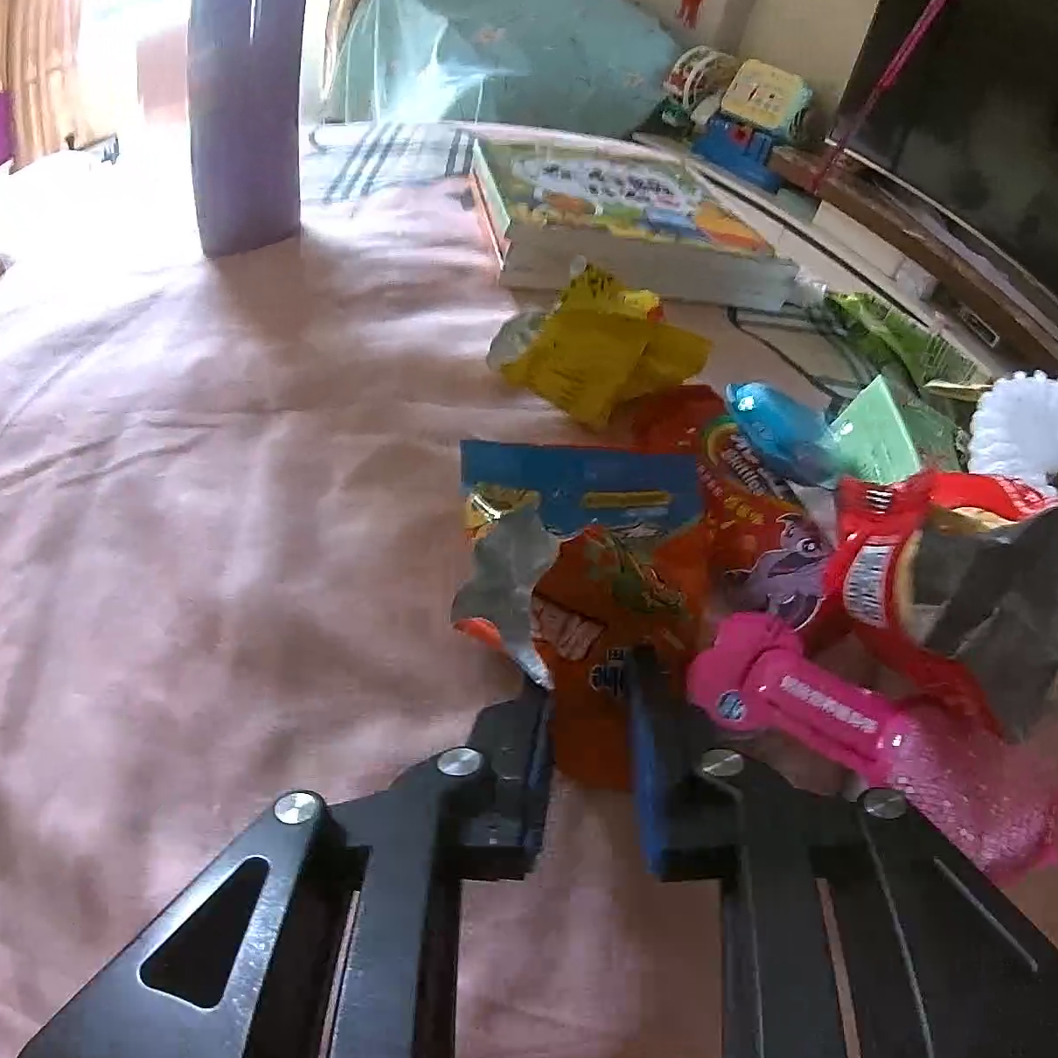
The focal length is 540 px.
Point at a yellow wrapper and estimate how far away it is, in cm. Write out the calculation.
Location: (595, 362)
Edge pixels: (552, 311), (646, 394)
Size in pixels = sqrt((646 - 552)**2 + (394 - 311)**2) = 125 px
Actual size ~ 3.8 cm
Depth = focal length * actual size / size in pixels = 540 * 3.8 / 125 = 16.4 cm
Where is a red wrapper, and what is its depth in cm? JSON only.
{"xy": [900, 554], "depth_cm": 8.5}
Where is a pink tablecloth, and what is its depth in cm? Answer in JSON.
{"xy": [131, 493], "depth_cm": 12.3}
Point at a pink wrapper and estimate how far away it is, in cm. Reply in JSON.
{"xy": [812, 712], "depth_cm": 10.3}
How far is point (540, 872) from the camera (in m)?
0.098
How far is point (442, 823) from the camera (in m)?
0.066
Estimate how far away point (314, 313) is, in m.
0.189
